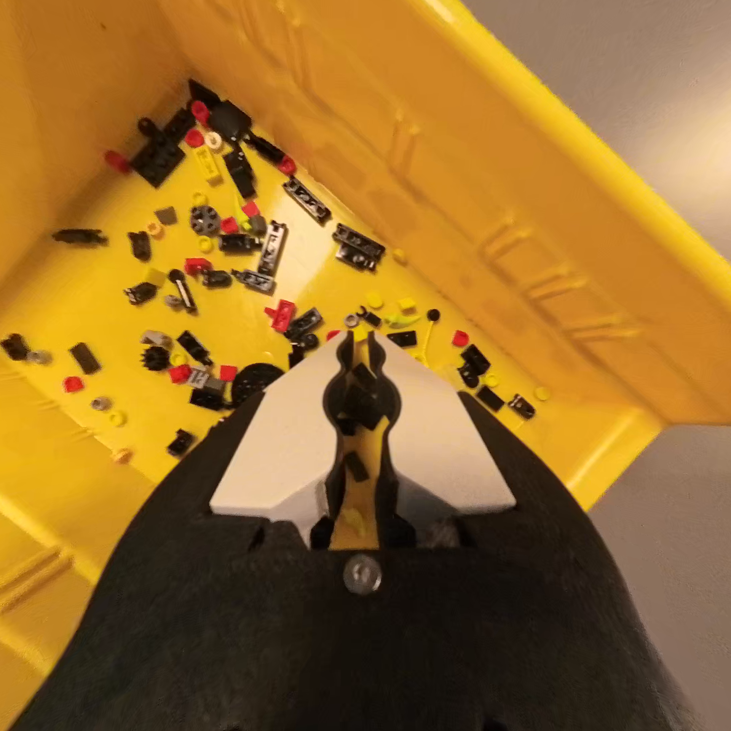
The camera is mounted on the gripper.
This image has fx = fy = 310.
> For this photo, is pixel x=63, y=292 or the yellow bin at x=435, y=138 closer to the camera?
yellow bin at x=435, y=138
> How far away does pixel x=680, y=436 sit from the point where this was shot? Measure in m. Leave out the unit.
0.178
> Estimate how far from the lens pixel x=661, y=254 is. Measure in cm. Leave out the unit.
7.3
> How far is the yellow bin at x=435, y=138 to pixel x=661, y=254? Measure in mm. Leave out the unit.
67
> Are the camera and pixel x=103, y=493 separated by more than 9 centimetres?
yes
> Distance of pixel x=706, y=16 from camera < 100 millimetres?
no
